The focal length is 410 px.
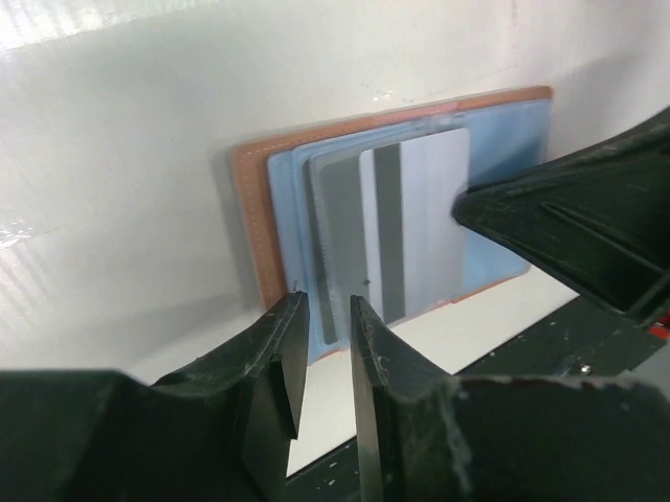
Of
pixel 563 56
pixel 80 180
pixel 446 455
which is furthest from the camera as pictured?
pixel 563 56

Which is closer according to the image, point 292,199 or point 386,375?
point 386,375

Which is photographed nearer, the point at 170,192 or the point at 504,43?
the point at 170,192

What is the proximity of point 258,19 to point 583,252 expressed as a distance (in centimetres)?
14.8

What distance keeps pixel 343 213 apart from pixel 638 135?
0.118 metres

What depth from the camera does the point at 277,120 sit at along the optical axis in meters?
0.146

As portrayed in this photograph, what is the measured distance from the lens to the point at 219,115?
0.137 m

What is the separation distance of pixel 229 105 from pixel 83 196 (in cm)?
5.4

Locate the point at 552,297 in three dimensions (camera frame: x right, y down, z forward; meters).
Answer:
(0.149, 0.034, 0.276)

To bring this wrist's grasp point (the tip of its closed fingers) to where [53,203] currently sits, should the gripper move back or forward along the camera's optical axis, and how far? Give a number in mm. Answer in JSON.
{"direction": "back", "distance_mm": 23}

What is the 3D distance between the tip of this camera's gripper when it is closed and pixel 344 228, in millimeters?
34

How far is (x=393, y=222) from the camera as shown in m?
0.182

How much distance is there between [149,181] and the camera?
0.136 meters

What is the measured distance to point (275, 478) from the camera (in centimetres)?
9.6

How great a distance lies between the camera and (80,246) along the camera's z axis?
13.5 cm

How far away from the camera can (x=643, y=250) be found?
0.499ft

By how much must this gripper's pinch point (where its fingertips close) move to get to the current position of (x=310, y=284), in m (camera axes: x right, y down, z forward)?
(-0.004, -0.001, 0.024)

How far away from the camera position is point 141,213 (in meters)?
0.139

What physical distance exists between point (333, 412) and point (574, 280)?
5.32 inches

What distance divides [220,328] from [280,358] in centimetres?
8.2

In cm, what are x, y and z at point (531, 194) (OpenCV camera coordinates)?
(8.2, -2.2, 16.7)

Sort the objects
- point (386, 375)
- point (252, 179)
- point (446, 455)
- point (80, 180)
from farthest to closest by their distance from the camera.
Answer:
point (252, 179)
point (80, 180)
point (386, 375)
point (446, 455)

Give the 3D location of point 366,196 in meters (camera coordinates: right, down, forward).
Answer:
(0.015, -0.021, 0.170)

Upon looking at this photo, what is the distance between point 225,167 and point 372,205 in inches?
2.43

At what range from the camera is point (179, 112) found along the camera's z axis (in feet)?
0.433

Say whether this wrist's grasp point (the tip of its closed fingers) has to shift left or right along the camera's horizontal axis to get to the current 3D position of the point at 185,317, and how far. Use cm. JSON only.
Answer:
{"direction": "left", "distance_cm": 5.2}
